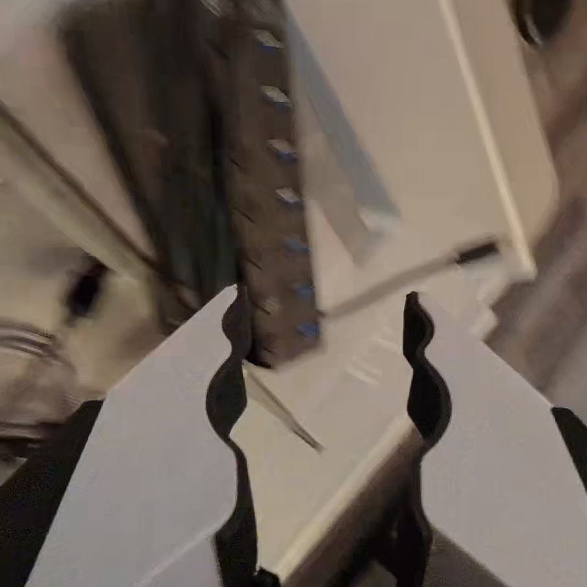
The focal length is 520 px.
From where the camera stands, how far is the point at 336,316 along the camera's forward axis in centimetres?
33.7

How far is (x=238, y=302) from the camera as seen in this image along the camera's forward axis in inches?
4.96

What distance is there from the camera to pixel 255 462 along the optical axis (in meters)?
0.303

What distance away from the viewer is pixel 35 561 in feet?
0.214

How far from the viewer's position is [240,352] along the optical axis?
0.129m

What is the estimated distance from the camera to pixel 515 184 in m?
0.409

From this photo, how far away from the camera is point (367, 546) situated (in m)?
1.549
